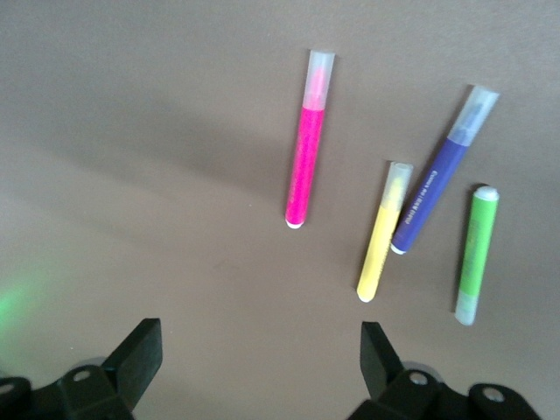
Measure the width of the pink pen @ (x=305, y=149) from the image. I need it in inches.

Probably around 0.7 in.

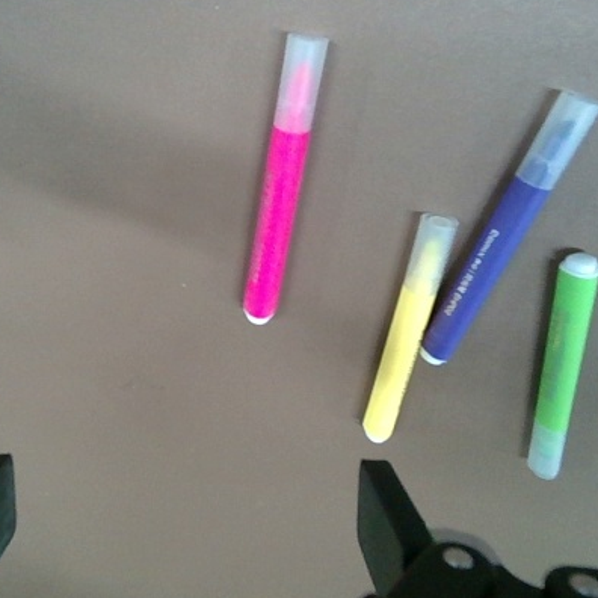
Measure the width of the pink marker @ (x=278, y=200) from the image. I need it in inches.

Probably around 0.6 in.

